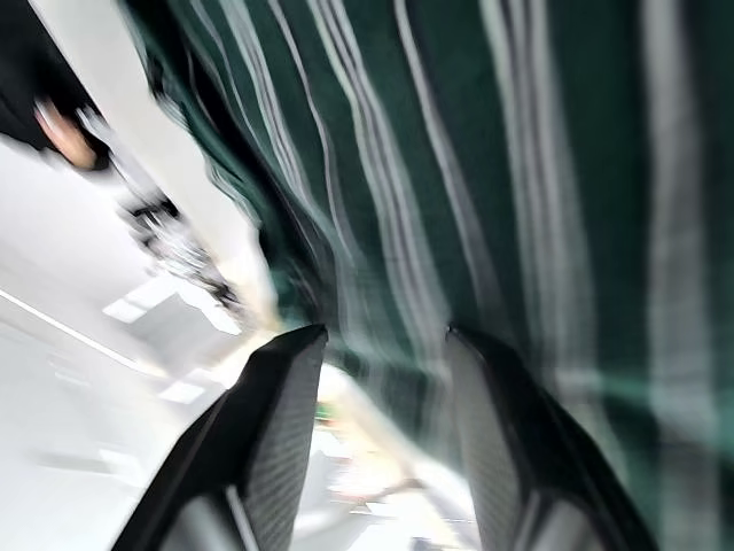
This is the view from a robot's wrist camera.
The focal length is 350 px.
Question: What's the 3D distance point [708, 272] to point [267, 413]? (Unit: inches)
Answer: about 3.2 inches

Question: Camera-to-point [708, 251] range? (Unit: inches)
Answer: about 2.3 inches

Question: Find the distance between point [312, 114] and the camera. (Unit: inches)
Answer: about 4.1 inches

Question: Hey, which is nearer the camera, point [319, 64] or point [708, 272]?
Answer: point [708, 272]

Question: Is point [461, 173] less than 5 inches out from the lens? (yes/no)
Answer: yes

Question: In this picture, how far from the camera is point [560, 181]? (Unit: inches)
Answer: about 2.7 inches

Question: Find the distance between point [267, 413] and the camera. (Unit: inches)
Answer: about 2.4 inches

